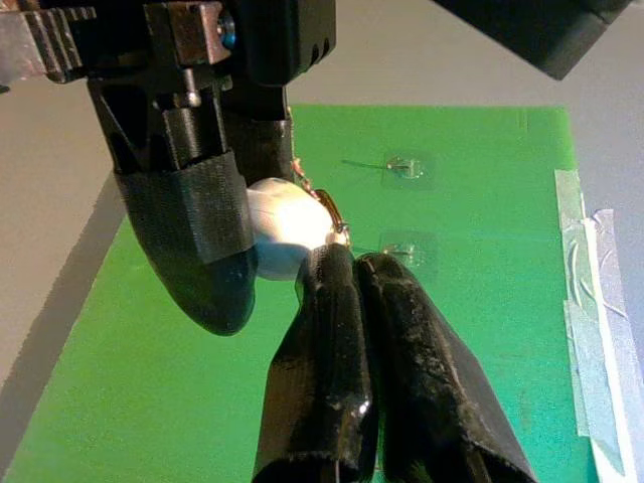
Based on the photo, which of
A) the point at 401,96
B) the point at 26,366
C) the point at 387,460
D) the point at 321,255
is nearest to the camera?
the point at 387,460

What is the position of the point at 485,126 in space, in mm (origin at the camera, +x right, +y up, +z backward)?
(186, 124, -462)

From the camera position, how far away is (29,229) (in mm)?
511

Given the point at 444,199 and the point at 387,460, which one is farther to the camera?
the point at 444,199

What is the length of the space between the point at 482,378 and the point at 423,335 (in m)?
0.011

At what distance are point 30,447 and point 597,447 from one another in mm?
460

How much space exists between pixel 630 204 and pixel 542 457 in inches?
11.08

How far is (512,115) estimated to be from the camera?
465mm

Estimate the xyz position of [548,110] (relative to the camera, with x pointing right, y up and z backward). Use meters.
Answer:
(0.261, 0.145, -0.467)

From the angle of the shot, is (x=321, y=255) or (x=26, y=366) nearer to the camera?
(x=321, y=255)

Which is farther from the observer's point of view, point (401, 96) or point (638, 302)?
point (401, 96)

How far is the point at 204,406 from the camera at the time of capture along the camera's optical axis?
0.345 m

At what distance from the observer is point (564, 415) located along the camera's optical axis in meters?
0.312

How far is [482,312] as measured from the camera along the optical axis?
357mm

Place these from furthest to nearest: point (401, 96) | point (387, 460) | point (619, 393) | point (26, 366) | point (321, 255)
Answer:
1. point (401, 96)
2. point (26, 366)
3. point (619, 393)
4. point (321, 255)
5. point (387, 460)

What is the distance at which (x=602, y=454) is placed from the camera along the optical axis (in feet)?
0.984

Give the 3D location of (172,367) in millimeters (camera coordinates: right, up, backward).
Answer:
(-134, -119, -366)

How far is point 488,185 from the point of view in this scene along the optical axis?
0.422 metres

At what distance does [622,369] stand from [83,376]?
47.0 cm

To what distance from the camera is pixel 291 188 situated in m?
0.106

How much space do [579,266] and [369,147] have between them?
0.242 metres

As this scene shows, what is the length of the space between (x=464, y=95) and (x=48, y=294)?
0.535 meters

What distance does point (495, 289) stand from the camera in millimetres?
367
